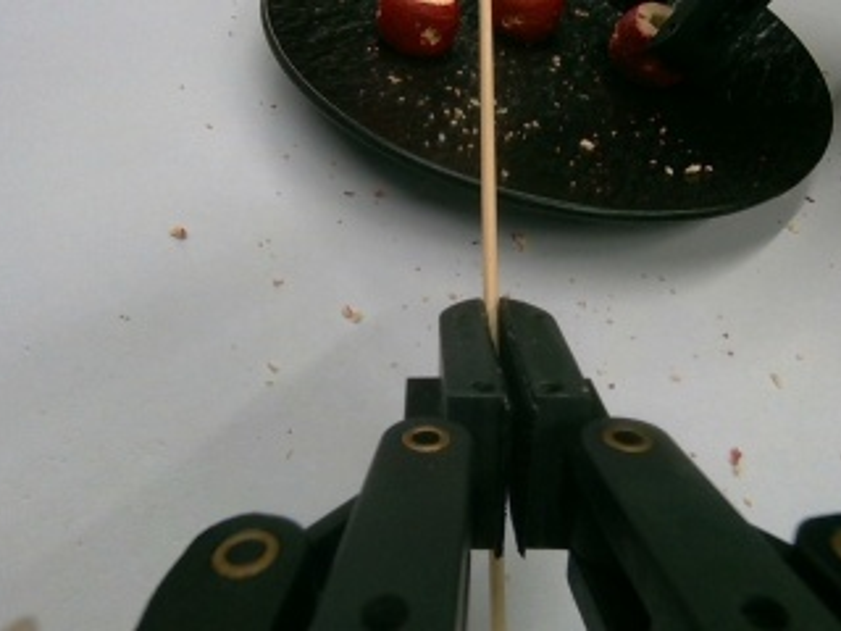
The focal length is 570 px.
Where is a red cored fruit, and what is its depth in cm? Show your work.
Pixel: (413, 32)
Edge pixels: (379, 28), (458, 28)
Apparent span = 458 - 379 = 79 px
Real span ~ 2.8 cm
Distance from the camera = focal length * real span / apparent span = 570 * 2.8 / 79 = 20.2 cm
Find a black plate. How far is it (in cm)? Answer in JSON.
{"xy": [618, 151], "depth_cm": 18.5}
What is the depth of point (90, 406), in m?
0.12
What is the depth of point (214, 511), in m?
0.12
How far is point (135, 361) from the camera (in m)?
0.13
